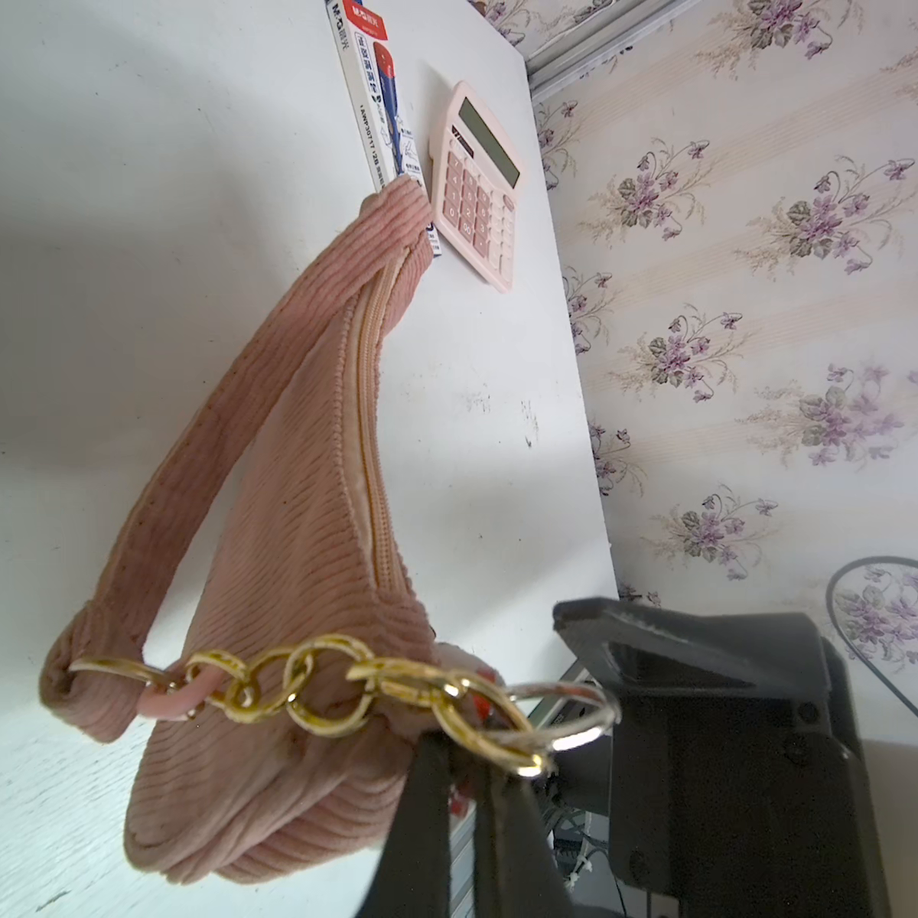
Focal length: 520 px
(1) Which direction along the image's vertical axis must the gripper shift to point at the pink corduroy bag seen at (x=255, y=801)?
Solution: down
(2) Is the gripper more to the left than the pink corduroy bag seen at (x=255, y=801) is?
Solution: no
